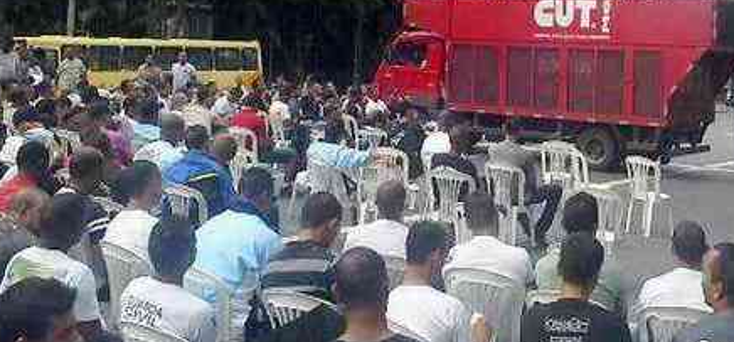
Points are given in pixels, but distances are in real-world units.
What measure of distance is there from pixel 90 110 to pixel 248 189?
177 inches

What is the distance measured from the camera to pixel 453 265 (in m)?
6.81

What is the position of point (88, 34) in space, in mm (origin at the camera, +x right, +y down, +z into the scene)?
(-8788, -4307, 38853)

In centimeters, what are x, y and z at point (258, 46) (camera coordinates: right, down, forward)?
(-313, -360, 3537)

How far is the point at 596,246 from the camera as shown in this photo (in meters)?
5.55

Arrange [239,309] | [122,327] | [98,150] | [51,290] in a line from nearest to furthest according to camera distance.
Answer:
[51,290] → [122,327] → [239,309] → [98,150]

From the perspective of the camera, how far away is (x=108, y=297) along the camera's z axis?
730 centimetres

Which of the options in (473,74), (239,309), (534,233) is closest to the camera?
(239,309)

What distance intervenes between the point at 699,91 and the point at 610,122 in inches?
62.8

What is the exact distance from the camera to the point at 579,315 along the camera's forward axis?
5392 millimetres

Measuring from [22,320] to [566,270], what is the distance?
2625 millimetres

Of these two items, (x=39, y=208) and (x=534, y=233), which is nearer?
(x=39, y=208)

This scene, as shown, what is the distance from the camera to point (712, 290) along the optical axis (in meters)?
5.24

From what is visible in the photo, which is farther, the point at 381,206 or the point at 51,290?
the point at 381,206

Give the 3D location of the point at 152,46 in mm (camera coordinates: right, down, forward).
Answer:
(-5582, -3244, 31992)

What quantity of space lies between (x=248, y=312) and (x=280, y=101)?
12297 millimetres

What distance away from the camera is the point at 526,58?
22227 mm

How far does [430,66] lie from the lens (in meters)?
24.2

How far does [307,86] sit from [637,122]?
19.0 feet

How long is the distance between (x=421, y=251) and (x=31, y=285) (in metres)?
2.35

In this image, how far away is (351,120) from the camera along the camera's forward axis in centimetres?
1708

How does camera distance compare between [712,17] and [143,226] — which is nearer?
[143,226]

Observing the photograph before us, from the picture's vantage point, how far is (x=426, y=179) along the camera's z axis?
1237 cm
